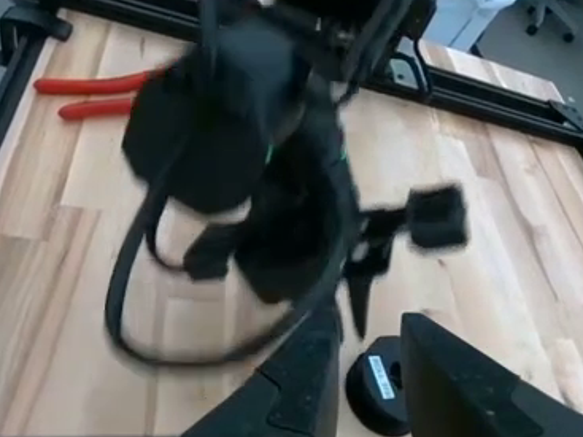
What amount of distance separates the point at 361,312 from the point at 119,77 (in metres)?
0.350

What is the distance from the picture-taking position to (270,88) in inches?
8.52

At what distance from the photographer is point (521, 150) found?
700 millimetres

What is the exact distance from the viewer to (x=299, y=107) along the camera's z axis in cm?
24.5

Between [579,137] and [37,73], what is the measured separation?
2.347 ft

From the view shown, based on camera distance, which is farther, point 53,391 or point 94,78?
point 94,78

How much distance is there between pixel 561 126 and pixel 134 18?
608mm

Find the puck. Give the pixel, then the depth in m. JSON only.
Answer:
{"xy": [378, 394], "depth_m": 0.350}

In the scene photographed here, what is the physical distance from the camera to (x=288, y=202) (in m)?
0.274

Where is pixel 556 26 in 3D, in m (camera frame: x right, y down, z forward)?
(1.818, -1.316, 3.455)

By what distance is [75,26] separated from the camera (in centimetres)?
55.6

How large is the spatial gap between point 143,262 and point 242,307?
0.082 metres

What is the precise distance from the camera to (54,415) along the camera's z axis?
1.020 feet

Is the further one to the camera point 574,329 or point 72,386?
point 574,329

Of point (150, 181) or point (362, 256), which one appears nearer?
point (150, 181)

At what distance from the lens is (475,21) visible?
1742 mm

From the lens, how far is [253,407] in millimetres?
63

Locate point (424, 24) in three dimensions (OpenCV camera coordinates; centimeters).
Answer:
(15.9, -22.9, 60.9)
